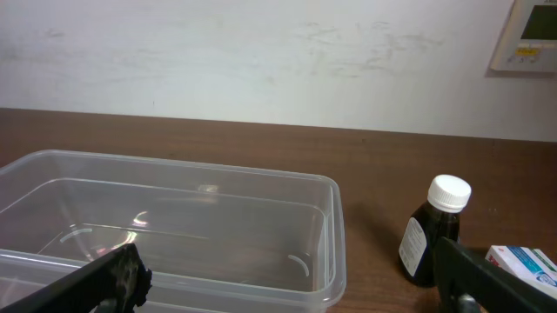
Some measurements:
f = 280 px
can u tell if the white cap is left or right of gripper
right

distance from fingertips to the container at (235,229)?
9 inches

Robot, how far are your fingertips from the box at (523,261)?
12 inches

For the dark bottle, what's the left/right correction for the gripper?
right: 5 inches

Estimate the camera's range to the white cap.
9 inches

How far forward until the jaws are level with the dark bottle?
5 inches

